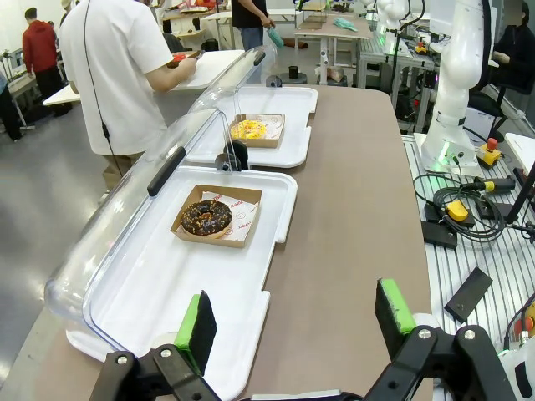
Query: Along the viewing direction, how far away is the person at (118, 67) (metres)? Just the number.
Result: 0.802
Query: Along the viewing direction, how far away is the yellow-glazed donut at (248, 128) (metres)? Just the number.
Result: 0.766
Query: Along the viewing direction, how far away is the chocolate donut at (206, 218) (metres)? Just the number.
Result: 0.539
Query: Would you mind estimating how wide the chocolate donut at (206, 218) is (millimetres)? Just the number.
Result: 91
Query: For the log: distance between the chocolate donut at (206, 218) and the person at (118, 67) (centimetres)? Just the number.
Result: 63.5
